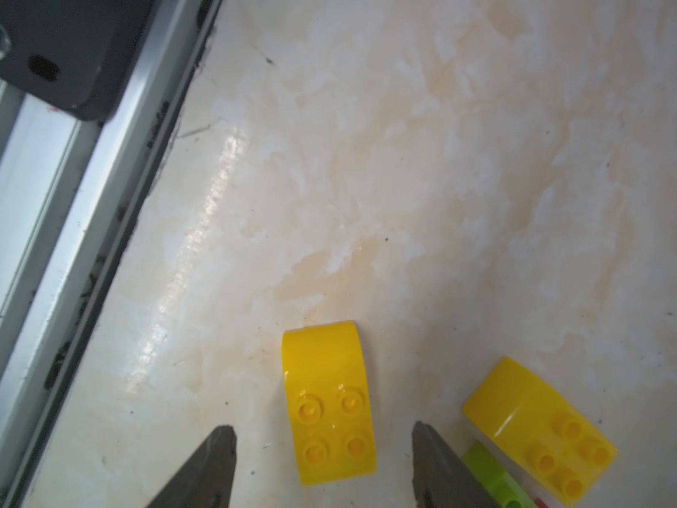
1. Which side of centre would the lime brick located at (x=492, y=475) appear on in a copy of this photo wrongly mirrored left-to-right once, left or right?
left
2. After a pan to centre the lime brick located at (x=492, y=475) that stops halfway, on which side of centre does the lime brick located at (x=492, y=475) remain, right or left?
right
